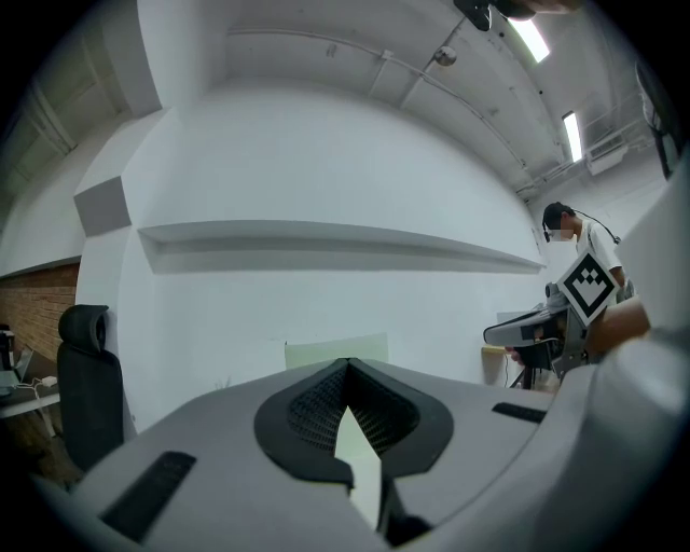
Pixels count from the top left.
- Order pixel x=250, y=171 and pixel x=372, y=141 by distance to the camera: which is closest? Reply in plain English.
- Between pixel x=250, y=171 and pixel x=372, y=141, the one closer to the camera is pixel x=250, y=171.
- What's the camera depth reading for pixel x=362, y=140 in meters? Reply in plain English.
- The distance between the lens and pixel x=362, y=140 is 0.821m.
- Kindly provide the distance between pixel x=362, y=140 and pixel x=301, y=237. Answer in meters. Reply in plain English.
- In the real scene, pixel x=362, y=140 and pixel x=301, y=237 are separated by 0.729m, point to point.
